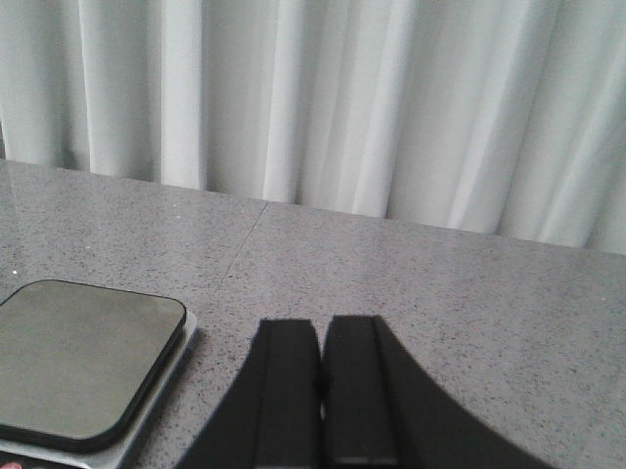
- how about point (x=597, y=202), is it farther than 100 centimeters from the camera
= No
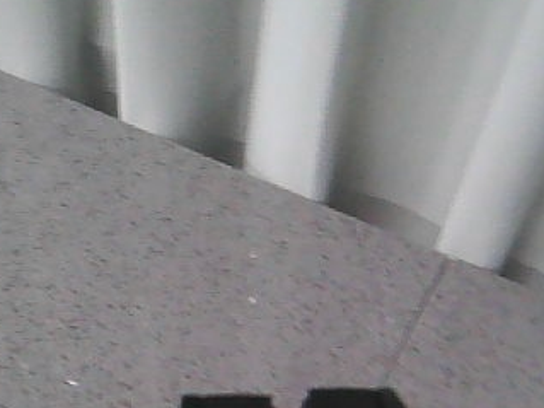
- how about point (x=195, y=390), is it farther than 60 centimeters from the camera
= No
